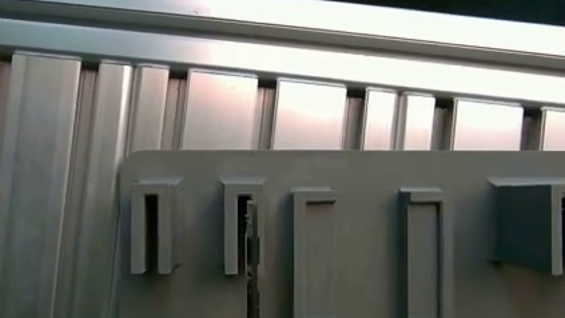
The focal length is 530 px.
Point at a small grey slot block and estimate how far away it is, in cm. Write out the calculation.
Location: (426, 295)
Endpoints: (402, 261), (453, 261)
Span in the image = 453 - 402 = 51 px
Real span ≈ 2.0 cm
Depth = focal length * real span / span in the image = 530 * 2.0 / 51 = 20.8 cm
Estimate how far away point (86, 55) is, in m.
0.23
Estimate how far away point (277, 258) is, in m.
0.22
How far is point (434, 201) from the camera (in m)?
0.21
